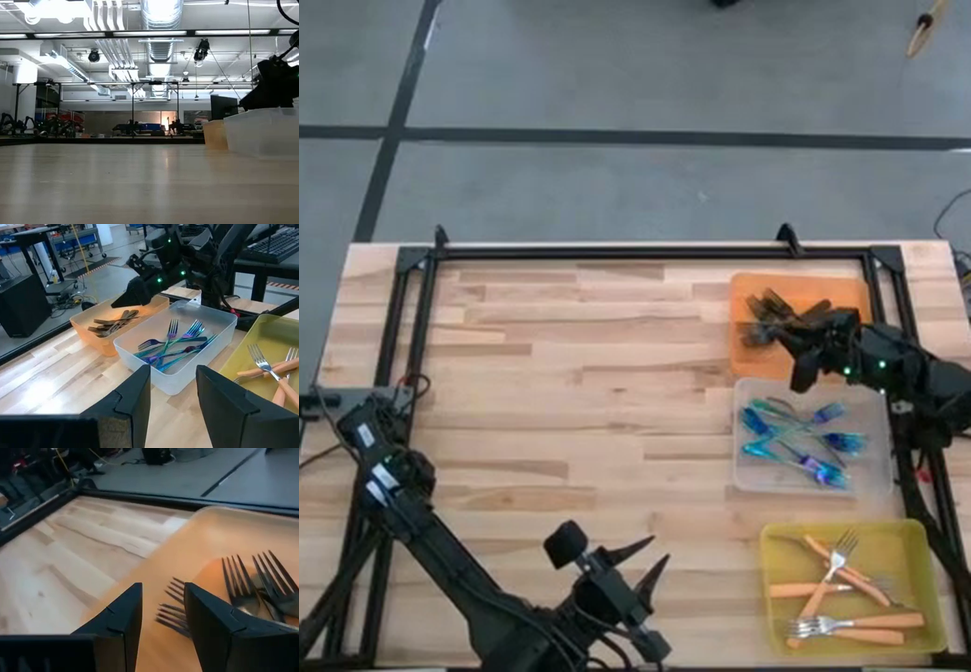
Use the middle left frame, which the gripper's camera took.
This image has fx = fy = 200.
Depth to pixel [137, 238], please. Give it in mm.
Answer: 5875 millimetres
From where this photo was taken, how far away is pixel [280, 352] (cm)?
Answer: 43.8 centimetres
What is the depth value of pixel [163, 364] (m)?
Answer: 0.471 metres
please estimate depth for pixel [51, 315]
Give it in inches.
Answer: 113.3 inches
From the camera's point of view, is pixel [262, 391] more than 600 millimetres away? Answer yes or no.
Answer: No
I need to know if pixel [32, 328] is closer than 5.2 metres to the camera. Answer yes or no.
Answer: Yes
